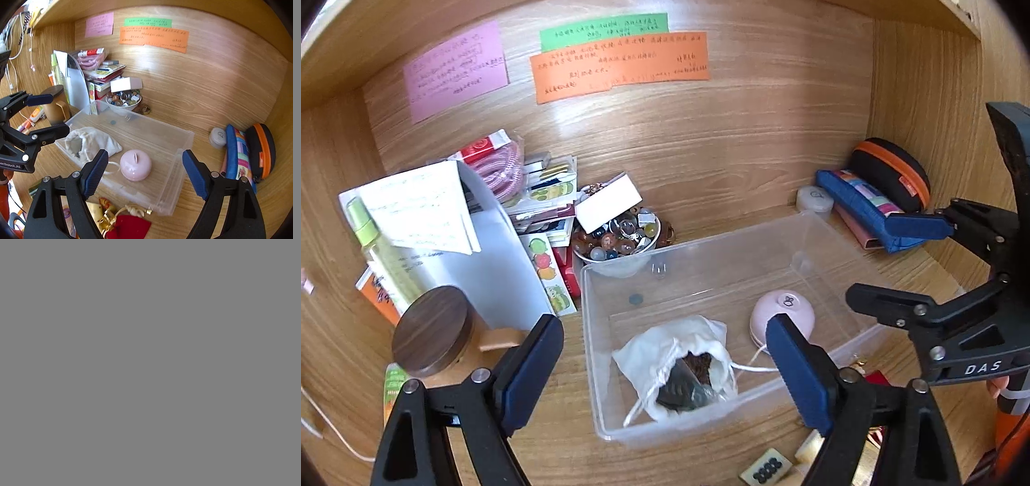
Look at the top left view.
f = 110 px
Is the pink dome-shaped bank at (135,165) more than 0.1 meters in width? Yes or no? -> no
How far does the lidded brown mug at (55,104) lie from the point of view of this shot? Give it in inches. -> 9.3 inches.
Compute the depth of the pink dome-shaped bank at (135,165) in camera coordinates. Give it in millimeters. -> About 192 millimeters from the camera.
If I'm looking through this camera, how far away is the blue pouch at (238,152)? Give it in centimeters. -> The camera is 19.2 centimeters from the blue pouch at (238,152).
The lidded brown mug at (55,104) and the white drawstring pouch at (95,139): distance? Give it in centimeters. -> I get 17.6 centimeters.
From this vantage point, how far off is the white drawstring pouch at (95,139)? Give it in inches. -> About 7.8 inches.
